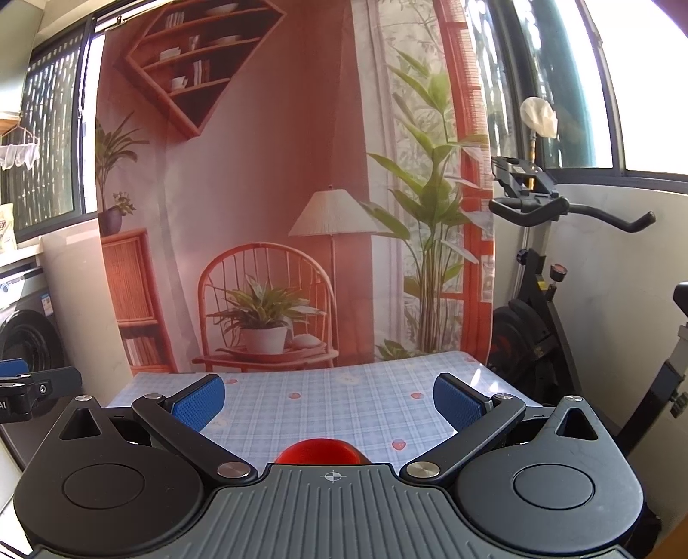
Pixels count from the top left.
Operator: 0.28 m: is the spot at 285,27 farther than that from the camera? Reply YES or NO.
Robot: YES
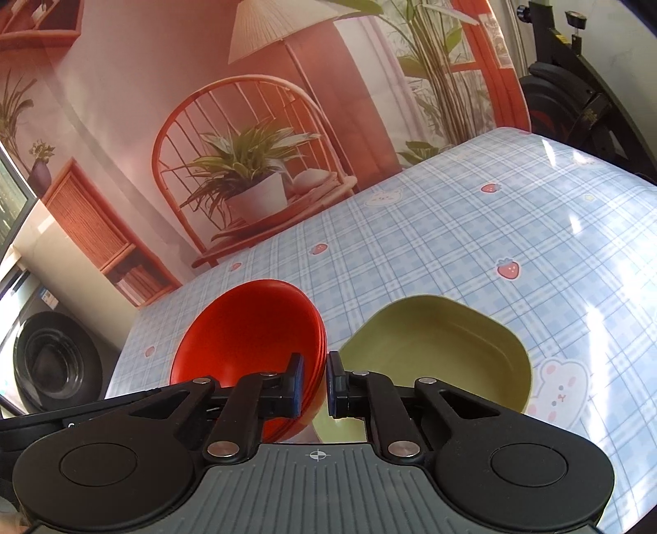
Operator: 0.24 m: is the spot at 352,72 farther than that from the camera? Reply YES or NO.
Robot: YES
